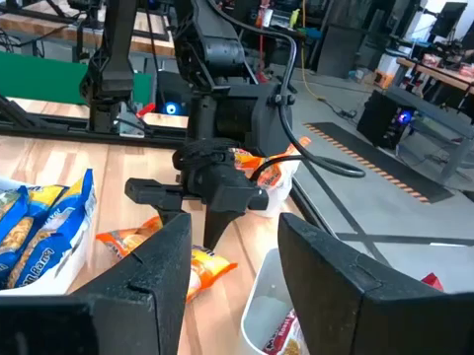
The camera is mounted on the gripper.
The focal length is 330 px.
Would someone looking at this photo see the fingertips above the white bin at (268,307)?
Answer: yes
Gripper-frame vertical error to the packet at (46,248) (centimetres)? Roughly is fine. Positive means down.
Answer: 10
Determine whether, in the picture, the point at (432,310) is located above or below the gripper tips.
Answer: below
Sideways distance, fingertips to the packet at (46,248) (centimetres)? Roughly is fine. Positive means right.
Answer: -15
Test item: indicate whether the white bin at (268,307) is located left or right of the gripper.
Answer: right
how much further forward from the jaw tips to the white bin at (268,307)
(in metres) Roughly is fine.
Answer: 0.22
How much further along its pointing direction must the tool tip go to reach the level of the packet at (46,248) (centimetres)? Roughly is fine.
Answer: 14
